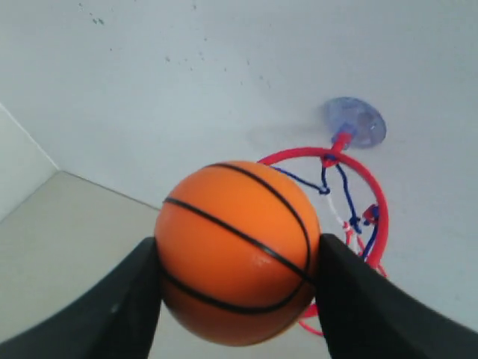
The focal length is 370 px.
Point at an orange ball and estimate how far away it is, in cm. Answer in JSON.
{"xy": [237, 224], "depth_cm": 10.0}
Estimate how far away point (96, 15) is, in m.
0.299
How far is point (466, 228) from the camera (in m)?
0.243
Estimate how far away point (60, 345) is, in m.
0.062
